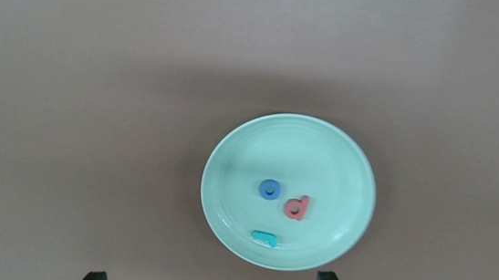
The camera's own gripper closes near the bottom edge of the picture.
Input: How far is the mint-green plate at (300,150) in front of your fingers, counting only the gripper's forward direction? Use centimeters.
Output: approximately 25.0 centimeters
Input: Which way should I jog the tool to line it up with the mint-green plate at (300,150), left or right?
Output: right
